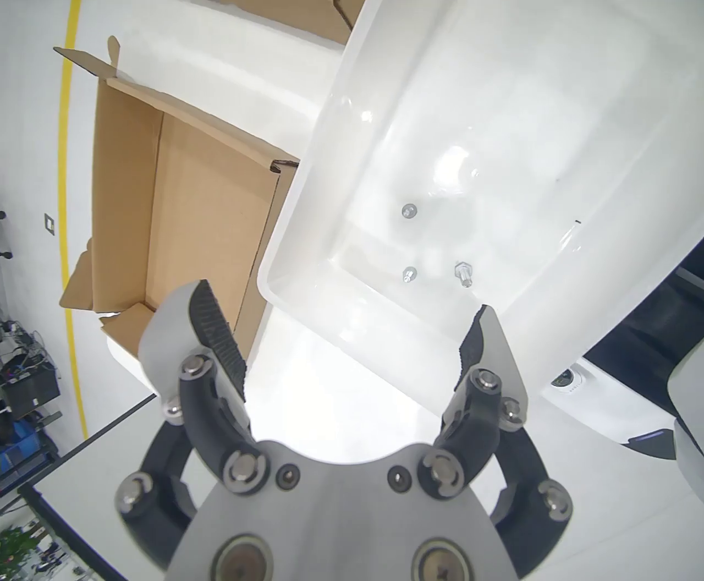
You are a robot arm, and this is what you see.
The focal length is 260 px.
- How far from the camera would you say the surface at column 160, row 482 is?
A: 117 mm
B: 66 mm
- B
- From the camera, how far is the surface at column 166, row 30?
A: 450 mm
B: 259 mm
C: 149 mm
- B
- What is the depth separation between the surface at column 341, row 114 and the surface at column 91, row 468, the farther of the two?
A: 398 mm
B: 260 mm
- A
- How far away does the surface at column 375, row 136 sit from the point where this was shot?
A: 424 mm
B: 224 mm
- B
